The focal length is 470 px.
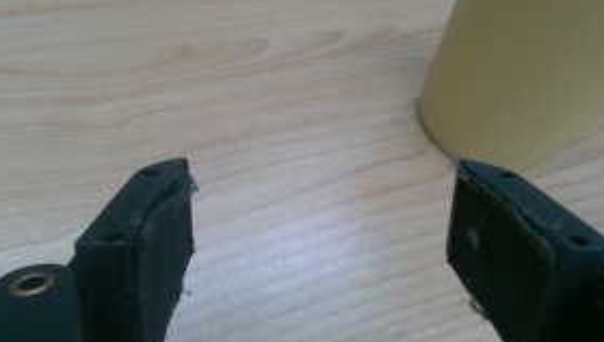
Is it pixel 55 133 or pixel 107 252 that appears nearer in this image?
pixel 107 252

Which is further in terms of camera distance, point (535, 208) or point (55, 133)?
point (55, 133)

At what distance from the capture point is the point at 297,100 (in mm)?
236

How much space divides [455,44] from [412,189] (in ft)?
0.22

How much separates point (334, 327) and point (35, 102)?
0.16 meters

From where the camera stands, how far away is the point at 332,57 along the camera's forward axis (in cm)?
26.3

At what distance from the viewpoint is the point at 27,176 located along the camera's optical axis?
0.18 m

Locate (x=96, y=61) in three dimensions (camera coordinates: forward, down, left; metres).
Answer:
(0.223, -0.053, 0.100)

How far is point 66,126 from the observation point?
0.20 meters

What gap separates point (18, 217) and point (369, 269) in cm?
13.3

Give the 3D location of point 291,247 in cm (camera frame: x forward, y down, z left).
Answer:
(18.4, 3.0, 0.4)

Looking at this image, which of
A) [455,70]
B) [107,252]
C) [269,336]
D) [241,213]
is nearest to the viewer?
[107,252]

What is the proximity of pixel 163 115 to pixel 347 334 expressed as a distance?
12.2cm

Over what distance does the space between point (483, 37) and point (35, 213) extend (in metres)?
0.18

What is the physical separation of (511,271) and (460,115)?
0.481ft

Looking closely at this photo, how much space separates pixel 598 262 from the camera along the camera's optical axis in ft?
0.23

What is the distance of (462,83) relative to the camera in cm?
20.8

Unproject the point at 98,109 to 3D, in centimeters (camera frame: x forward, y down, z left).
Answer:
(20.5, -2.8, 9.1)

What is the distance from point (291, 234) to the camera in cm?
18.8

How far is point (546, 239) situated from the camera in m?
0.07

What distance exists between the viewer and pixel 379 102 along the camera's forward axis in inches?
9.77

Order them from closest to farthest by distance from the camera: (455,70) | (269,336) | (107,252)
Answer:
(107,252) → (269,336) → (455,70)
